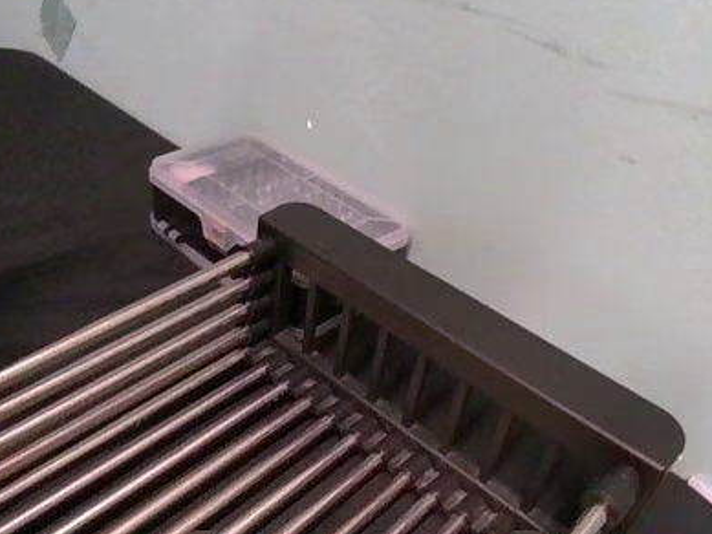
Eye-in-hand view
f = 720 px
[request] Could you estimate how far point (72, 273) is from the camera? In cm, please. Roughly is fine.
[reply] 44
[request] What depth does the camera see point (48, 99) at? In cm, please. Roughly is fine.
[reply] 64
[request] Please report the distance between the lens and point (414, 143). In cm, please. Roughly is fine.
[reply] 42
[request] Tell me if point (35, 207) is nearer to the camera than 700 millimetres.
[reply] Yes
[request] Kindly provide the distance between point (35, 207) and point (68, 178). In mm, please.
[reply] 46
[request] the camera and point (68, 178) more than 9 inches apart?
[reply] Yes
